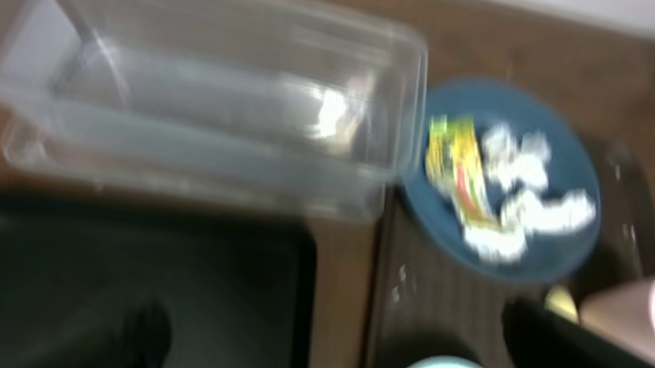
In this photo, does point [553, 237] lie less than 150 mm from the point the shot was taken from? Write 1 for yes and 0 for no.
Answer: 0
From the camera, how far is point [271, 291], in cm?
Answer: Around 31 cm
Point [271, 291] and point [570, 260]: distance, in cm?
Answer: Around 26 cm
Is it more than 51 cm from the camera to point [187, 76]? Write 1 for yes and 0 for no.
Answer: 0
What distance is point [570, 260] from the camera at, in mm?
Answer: Around 321 mm
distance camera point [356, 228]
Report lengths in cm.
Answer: Around 35 cm
